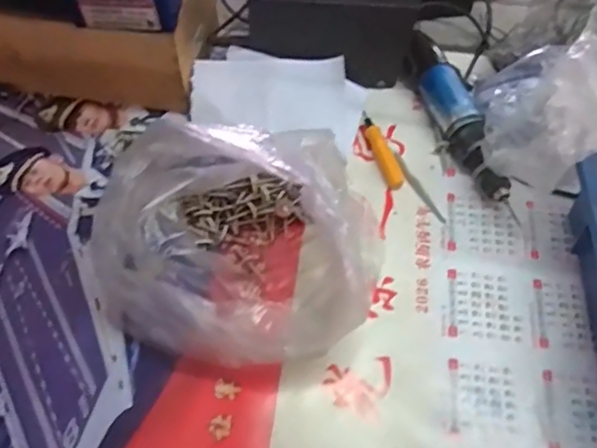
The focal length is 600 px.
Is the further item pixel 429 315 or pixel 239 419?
pixel 429 315

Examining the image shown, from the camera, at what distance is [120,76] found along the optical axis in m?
0.585

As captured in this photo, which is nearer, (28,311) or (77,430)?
(77,430)

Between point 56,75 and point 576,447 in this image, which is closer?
point 576,447

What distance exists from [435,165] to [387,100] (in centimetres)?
9.0

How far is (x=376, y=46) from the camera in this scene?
59.4 cm

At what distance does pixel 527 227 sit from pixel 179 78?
34.7 centimetres

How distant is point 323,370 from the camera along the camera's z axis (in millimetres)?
457

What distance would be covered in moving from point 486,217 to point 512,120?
8.8 cm

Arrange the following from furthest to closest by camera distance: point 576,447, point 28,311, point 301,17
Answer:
1. point 301,17
2. point 28,311
3. point 576,447

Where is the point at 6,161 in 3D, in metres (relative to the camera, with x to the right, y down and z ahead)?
(-0.277, -0.059, 0.577)

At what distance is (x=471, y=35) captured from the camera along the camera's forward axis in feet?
2.281

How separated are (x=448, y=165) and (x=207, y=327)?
27.9 centimetres

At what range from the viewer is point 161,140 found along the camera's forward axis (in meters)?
0.481

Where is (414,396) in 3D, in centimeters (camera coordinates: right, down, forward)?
(8.7, 12.9, 44.9)

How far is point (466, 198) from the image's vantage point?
55.2cm

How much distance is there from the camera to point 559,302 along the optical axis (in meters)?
0.492

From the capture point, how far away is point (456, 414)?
439 mm

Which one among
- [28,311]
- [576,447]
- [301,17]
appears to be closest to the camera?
[576,447]

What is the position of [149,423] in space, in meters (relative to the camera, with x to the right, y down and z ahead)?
(-0.108, 0.143, 0.436)

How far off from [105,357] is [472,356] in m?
0.282

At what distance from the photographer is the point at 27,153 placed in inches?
22.92

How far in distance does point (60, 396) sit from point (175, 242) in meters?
0.140
